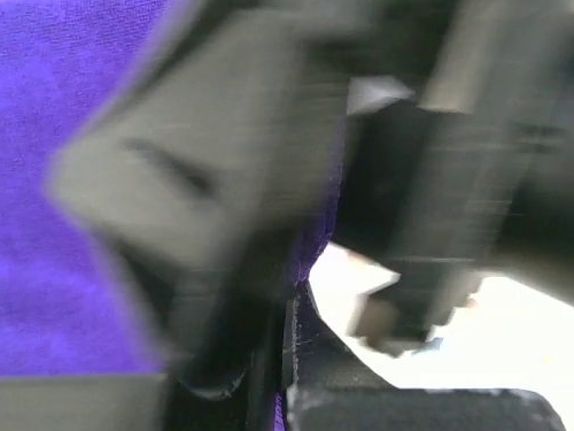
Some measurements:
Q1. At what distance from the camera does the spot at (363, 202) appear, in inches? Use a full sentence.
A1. From the lens, the spot at (363, 202) is about 3.4 inches away.

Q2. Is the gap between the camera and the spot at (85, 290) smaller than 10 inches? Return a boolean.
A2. True

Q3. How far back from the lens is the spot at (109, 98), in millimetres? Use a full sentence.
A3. The distance between the lens and the spot at (109, 98) is 167 millimetres.

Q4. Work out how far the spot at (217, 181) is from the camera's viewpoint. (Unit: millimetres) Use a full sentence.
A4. The camera sees the spot at (217, 181) at a depth of 62 millimetres.

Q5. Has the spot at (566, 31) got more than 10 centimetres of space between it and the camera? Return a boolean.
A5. False

